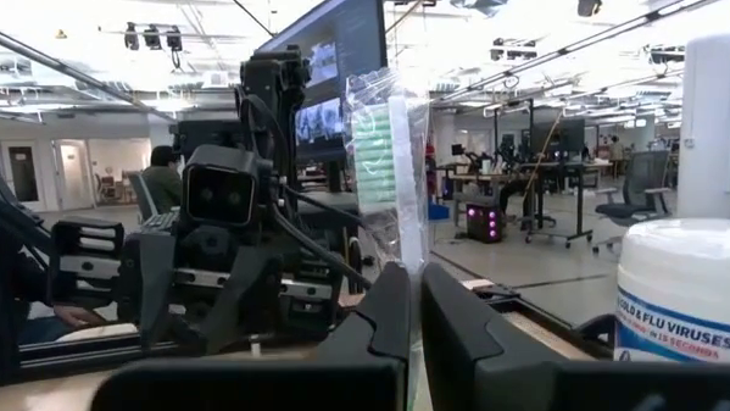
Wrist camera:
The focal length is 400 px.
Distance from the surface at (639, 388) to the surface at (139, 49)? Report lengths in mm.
I get 6060 millimetres.
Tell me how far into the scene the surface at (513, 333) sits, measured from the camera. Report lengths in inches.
Looks like 2.6 inches.
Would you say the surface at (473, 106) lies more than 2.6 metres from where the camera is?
yes
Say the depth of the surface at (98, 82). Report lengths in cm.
Maybe 503.3 centimetres.
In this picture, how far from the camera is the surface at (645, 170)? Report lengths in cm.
I'd say 395.7 centimetres.
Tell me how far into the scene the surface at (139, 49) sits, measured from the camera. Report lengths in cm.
The camera is 501.4 centimetres from the surface at (139, 49).
